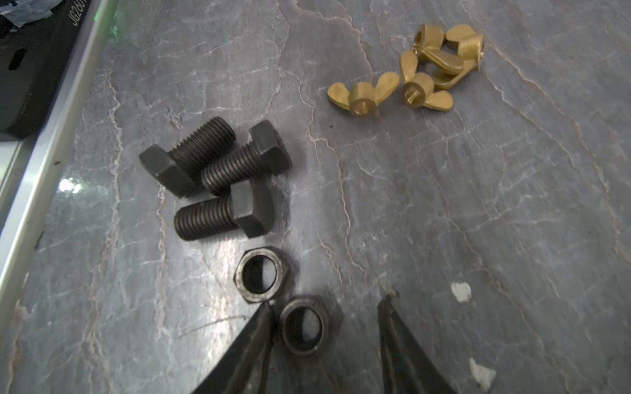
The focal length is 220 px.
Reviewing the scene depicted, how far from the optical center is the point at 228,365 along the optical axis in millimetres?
68

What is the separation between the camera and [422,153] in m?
0.123

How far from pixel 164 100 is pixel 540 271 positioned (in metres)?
0.217

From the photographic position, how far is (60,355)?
9.5 cm

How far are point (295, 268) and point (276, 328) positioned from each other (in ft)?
0.081

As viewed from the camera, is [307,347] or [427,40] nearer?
[307,347]

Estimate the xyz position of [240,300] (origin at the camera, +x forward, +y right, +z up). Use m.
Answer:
(0.101, -0.036, -0.046)

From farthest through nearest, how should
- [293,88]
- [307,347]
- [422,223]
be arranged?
[293,88] → [422,223] → [307,347]

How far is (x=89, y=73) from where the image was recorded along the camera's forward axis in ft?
0.462

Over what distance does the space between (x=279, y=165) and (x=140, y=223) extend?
0.076 metres

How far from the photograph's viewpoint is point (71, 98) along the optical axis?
0.133 m

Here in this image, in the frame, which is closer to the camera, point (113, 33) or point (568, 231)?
point (568, 231)

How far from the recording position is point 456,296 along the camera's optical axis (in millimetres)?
101

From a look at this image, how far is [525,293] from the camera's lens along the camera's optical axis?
101 millimetres

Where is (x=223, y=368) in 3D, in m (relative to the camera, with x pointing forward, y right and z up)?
(0.067, -0.029, -0.050)

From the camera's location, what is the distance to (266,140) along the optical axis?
0.321 ft

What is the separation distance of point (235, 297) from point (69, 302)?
0.076 metres
